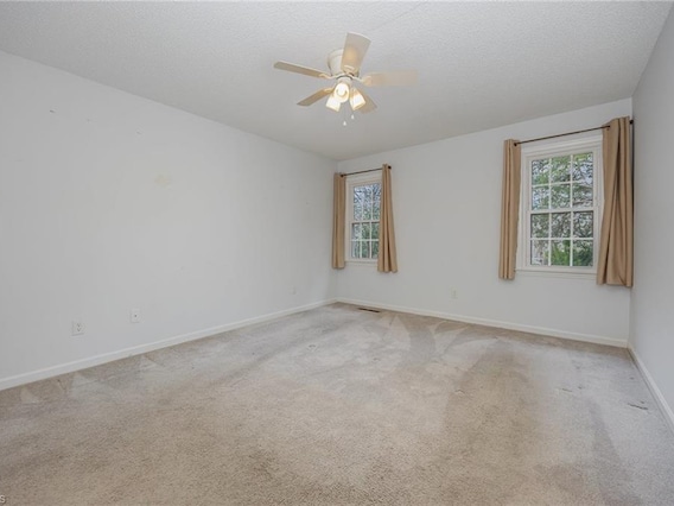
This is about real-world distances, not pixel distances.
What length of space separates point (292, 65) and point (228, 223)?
228 centimetres

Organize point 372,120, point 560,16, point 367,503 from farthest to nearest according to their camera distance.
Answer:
point 372,120
point 560,16
point 367,503

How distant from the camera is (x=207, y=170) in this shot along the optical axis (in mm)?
3591

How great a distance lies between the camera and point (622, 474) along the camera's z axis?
1.46 m

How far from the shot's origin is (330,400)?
2.12m

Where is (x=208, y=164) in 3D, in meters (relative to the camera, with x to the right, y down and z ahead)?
(-1.51, -1.03, 3.60)

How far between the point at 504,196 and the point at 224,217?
3.42 metres

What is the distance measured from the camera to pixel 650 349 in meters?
2.34

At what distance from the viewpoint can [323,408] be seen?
203 centimetres

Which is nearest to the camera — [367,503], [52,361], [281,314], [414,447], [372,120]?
[367,503]

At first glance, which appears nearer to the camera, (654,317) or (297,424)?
(297,424)

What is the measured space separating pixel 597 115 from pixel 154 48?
4228 mm

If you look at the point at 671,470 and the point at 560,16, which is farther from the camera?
the point at 560,16

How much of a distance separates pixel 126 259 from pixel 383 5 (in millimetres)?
2971

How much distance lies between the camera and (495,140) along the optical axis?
394cm

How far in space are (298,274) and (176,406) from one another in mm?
2943

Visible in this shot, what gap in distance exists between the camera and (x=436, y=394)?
2.20 meters

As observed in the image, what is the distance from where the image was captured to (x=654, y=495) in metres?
1.34

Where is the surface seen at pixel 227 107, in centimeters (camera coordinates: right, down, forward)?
(-118, -155, 330)

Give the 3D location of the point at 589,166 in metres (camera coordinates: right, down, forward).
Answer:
(2.78, -0.95, 3.45)

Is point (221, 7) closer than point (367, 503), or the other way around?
point (367, 503)

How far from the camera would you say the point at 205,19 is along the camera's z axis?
201cm

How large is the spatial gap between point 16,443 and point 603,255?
476cm
